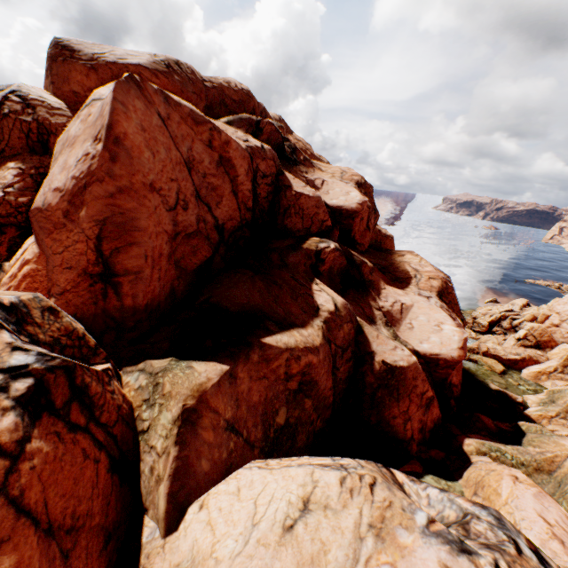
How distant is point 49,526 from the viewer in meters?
5.02

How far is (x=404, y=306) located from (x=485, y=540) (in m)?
19.3

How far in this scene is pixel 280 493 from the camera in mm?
6555

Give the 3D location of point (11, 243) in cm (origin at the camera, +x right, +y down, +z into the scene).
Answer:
(-1669, -248, 1742)

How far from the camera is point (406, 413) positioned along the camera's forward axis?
18.6 meters

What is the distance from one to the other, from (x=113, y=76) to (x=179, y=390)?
2648 cm

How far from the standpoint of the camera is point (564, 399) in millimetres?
28953

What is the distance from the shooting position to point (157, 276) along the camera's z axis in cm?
1385

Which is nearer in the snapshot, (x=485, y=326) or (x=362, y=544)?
(x=362, y=544)

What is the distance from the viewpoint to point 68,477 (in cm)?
579

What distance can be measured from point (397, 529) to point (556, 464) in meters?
19.7

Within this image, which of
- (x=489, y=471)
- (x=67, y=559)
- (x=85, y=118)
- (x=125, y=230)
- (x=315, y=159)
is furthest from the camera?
(x=315, y=159)

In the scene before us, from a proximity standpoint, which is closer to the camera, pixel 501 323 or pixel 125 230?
pixel 125 230

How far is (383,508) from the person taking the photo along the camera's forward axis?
600 centimetres

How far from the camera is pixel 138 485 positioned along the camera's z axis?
7.81 metres

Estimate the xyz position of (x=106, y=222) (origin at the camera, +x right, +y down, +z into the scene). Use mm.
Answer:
(-7501, -2613, 12031)

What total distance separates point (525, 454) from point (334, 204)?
78.8ft

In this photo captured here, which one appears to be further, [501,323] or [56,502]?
[501,323]

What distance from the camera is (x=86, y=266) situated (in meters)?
12.2

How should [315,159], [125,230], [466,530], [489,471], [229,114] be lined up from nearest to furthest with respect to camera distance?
1. [466,530]
2. [125,230]
3. [489,471]
4. [229,114]
5. [315,159]

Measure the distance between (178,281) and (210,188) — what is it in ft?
24.0

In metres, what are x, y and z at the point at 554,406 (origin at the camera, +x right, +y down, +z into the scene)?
(27.18, 12.27, 28.56)

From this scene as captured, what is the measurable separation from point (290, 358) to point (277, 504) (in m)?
6.92
